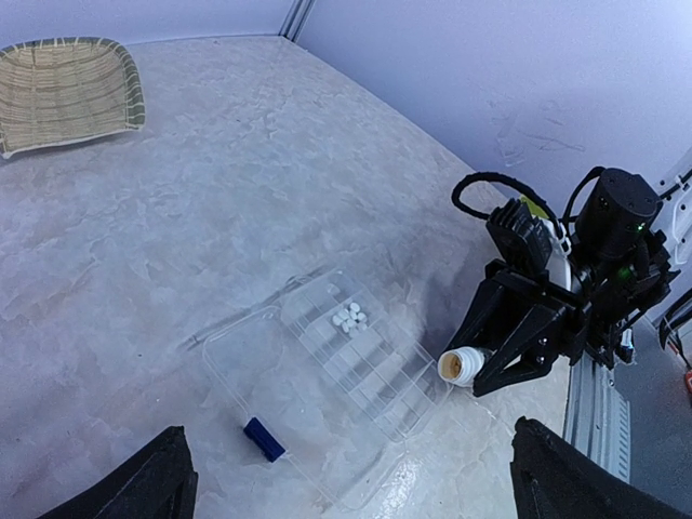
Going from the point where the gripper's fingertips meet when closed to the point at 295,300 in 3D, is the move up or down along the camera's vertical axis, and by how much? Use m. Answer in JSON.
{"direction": "up", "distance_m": 0.022}

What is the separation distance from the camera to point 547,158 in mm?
621

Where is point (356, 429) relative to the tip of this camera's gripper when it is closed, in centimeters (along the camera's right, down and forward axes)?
(0.5, 5.8, 13.4)

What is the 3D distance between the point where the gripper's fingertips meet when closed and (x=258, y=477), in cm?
12.2

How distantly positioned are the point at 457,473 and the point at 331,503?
0.328 feet

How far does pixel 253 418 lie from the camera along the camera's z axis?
0.19 m

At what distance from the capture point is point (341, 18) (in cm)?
68.1

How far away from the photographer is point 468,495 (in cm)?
22.6

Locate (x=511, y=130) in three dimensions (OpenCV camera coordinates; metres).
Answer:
(0.303, -0.239, 0.633)

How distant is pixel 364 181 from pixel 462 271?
0.489 feet

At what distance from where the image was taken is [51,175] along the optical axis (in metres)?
0.24

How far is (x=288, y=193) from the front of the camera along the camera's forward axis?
0.35m

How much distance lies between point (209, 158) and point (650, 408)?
660 mm

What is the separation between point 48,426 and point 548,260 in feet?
1.08

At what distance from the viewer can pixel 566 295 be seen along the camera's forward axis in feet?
0.83

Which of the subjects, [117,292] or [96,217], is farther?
[96,217]

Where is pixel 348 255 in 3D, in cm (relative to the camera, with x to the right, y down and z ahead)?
(0.1, -0.4, 33.3)

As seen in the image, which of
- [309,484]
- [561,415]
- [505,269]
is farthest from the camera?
[561,415]

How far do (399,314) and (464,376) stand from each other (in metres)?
0.09

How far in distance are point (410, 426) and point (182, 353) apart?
15.9cm

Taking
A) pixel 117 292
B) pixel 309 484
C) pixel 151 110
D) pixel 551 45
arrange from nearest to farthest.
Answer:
pixel 309 484 → pixel 117 292 → pixel 151 110 → pixel 551 45

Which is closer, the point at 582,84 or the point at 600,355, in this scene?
the point at 600,355

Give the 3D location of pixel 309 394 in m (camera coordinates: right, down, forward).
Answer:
(-0.024, 0.085, 0.232)

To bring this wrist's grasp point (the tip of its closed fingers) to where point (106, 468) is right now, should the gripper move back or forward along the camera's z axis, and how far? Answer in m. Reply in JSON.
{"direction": "forward", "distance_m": 0.052}

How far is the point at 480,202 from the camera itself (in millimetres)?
551

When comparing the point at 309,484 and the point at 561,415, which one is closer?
the point at 309,484

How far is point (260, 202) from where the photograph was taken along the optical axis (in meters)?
0.33
